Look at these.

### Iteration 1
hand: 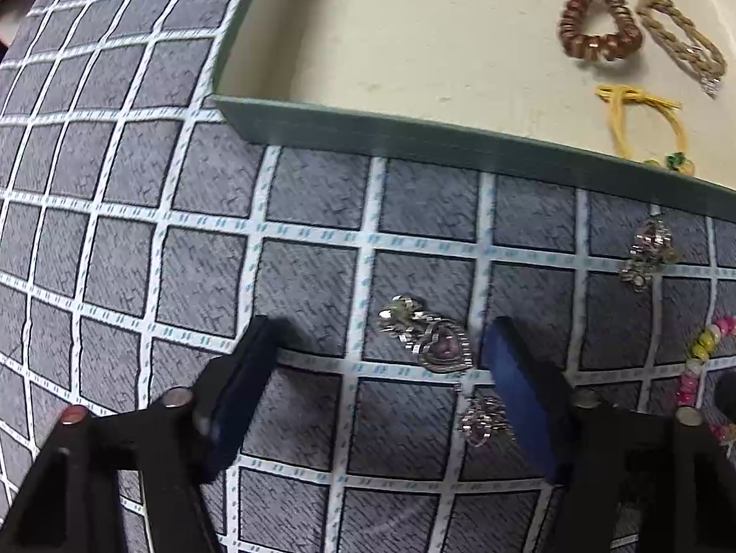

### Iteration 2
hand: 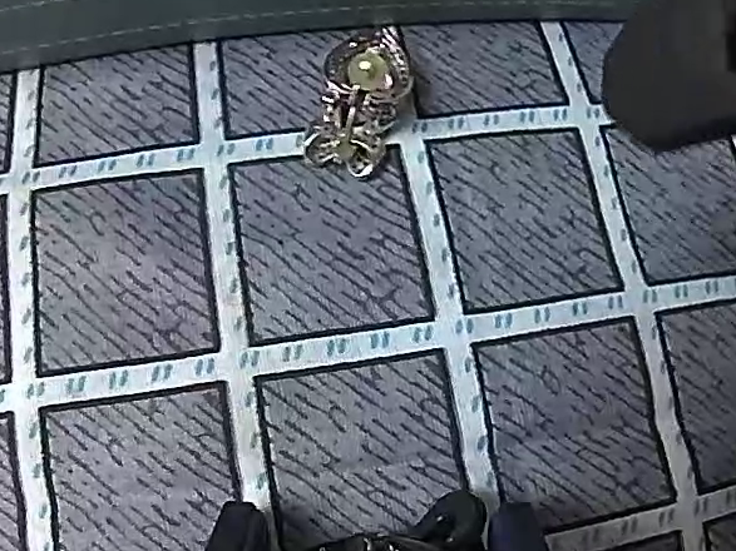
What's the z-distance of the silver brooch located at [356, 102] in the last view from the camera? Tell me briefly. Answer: Approximately 16cm.
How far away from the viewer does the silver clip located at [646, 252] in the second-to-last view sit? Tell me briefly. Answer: Its depth is about 11cm.
